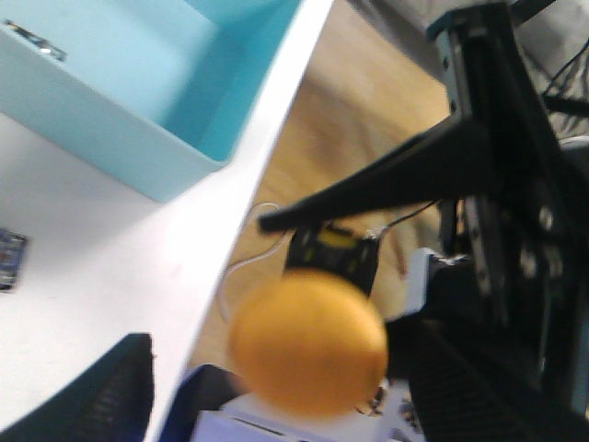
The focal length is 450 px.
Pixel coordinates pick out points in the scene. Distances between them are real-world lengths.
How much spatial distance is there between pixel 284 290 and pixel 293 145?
1197 mm

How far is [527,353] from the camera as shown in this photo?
142 mm

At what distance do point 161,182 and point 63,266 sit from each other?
90 mm

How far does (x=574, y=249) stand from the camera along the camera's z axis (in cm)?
13.8

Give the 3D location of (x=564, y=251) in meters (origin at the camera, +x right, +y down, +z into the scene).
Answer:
(0.082, 0.016, 0.139)

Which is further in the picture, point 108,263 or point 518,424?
point 108,263

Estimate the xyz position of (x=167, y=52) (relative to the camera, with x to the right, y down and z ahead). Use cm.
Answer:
(-11.9, -14.0, 42.7)

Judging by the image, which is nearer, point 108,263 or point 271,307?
point 271,307

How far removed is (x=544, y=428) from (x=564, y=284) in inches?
3.11

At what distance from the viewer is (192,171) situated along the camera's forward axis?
0.334 meters

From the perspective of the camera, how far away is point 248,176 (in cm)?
43.4

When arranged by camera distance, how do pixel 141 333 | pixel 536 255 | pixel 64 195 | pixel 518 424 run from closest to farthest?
pixel 518 424 → pixel 141 333 → pixel 536 255 → pixel 64 195

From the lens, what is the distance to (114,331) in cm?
32.3

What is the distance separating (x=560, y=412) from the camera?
0.076 meters

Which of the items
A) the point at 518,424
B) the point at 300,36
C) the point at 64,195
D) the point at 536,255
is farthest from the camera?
the point at 300,36

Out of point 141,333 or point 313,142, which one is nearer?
point 141,333

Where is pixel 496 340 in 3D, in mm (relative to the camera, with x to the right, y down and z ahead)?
(64, 44, 144)

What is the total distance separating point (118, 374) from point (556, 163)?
0.137 metres

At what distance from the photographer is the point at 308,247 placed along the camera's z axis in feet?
0.514

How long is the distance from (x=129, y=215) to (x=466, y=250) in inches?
9.82

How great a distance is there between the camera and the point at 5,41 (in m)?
0.282

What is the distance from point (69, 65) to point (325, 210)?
1.008 ft

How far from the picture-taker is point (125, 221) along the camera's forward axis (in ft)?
1.162
